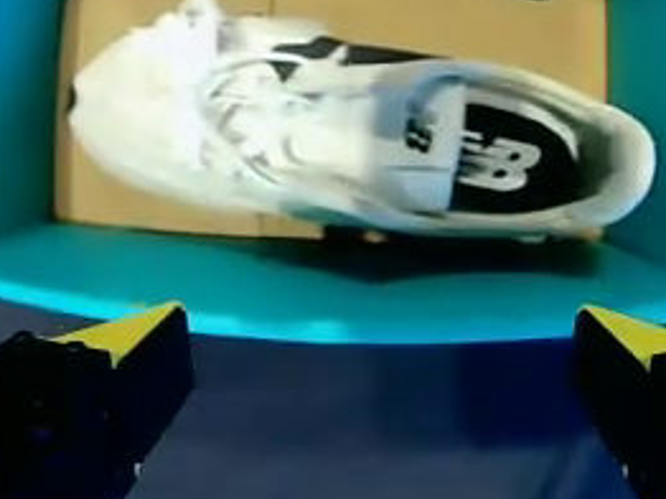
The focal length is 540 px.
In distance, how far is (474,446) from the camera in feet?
1.14

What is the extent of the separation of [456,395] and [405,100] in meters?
0.21

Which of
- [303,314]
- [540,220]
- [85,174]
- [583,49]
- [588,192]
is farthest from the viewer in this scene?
[85,174]

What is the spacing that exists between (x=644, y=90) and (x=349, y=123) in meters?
0.17

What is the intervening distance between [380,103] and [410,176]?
32 mm

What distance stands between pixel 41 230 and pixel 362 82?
0.22 m

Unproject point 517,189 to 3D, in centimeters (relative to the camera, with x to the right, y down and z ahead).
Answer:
(9.2, -2.8, 25.5)

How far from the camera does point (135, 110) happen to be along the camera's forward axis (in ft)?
0.78

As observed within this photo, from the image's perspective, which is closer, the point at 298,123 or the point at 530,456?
the point at 298,123

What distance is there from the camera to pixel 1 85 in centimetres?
24.8

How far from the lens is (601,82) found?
0.940 ft

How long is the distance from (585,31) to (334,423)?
0.981 ft

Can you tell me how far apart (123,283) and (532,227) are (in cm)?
17.2

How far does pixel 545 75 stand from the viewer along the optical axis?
0.29m

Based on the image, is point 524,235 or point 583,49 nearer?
point 524,235

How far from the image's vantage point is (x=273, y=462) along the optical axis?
0.36 m

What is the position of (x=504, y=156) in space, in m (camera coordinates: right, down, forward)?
(0.086, -0.045, 0.255)

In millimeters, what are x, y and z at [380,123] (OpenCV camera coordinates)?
(18, -49, 205)

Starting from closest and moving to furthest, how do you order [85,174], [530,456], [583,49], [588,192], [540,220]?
[540,220] < [588,192] < [583,49] < [85,174] < [530,456]

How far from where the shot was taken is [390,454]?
35.2 cm

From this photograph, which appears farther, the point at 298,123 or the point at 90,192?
the point at 90,192

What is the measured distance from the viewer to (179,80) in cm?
22.9

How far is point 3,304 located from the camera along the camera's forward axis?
0.35 meters
